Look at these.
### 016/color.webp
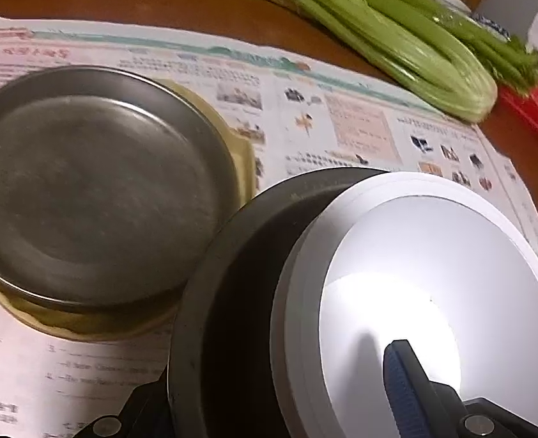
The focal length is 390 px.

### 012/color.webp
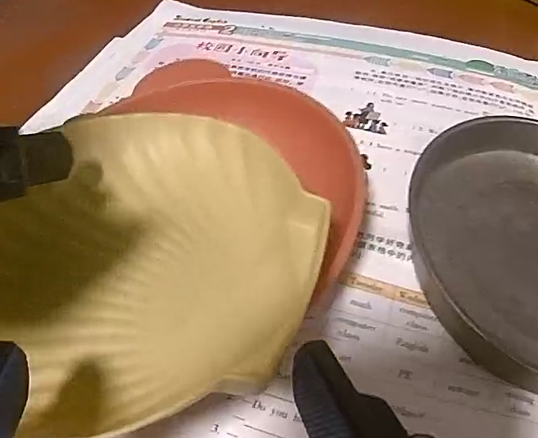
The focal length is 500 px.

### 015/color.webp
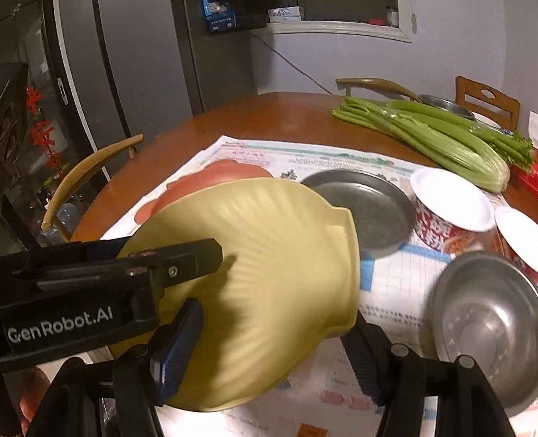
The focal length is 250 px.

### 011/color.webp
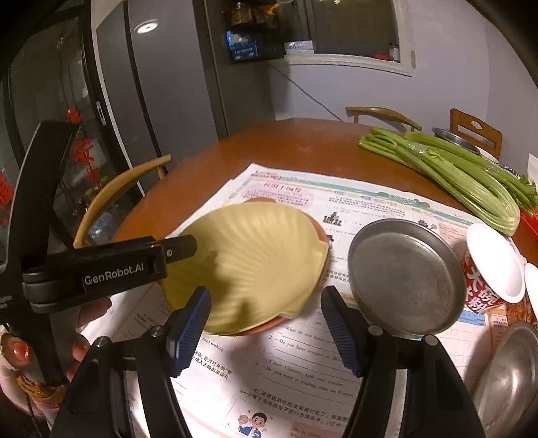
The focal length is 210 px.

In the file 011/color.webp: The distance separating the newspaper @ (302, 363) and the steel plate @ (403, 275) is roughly 13cm.
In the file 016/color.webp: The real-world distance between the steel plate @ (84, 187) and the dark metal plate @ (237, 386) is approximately 13cm.
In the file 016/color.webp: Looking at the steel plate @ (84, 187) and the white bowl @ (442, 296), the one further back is the steel plate.
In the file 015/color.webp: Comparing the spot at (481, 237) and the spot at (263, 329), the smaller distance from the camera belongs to the spot at (263, 329).
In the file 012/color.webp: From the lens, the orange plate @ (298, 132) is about 22cm away.
